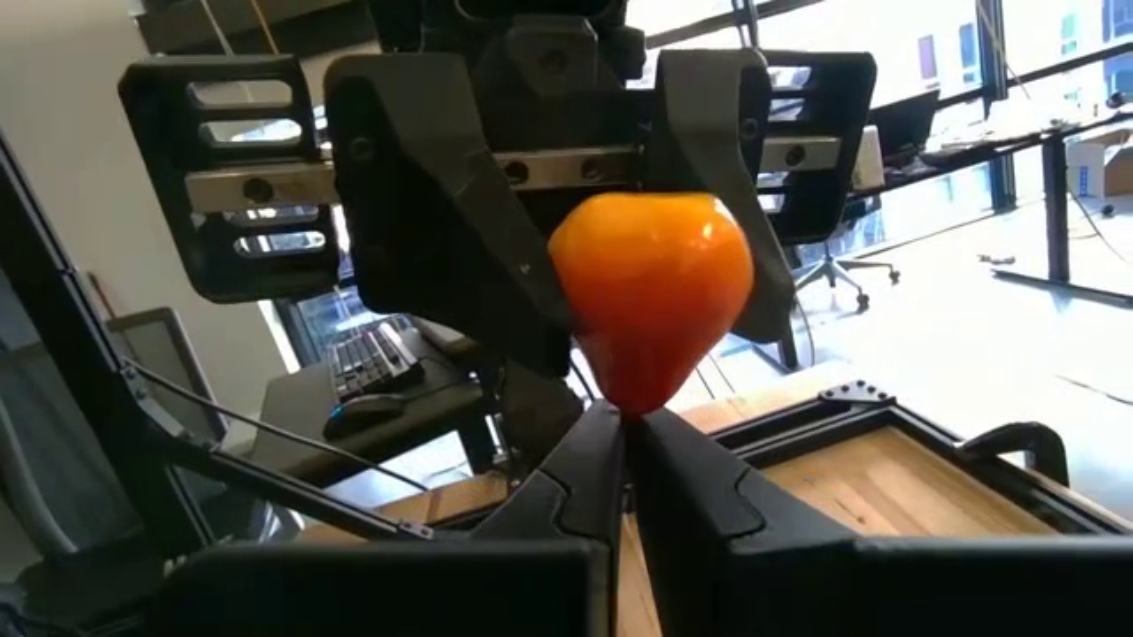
(1) Any idea how wide the small orange-red pear-shaped fruit is?
Solution: 2.6 centimetres
(2) Please report the distance between the lens and the small orange-red pear-shaped fruit.
Solution: 7.5 centimetres
